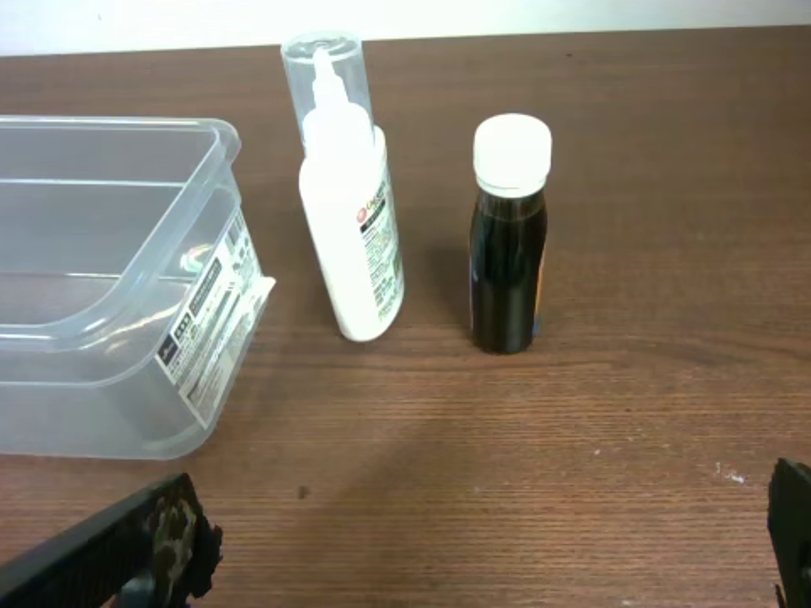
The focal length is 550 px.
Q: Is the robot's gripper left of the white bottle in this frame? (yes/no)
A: No
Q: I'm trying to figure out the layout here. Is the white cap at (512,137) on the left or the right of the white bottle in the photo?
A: right
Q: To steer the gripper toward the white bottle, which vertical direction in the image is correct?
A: up
